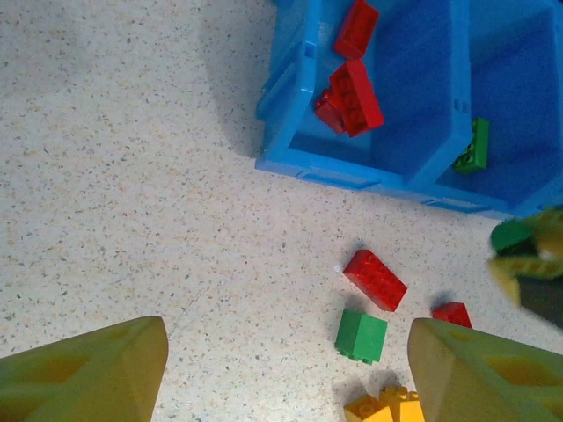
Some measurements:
Is the red lego at x=366, y=272 positioned less than 20 inches from the arm's fingertips?
(1) Yes (2) No
1
In this wrist-cam shot, is the green brick at x=361, y=338 on the left or the right side of the fingers?
(1) right (2) left
1
In the gripper's own coordinates, how far up or down is the green brick at x=361, y=338 from its approach axis?
(1) 6.9 inches up (2) 6.9 inches down
2
After a 20 inches push forward along its pointing axis, is the end effector still shy of the green brick at x=361, y=338?
(1) No (2) Yes
1
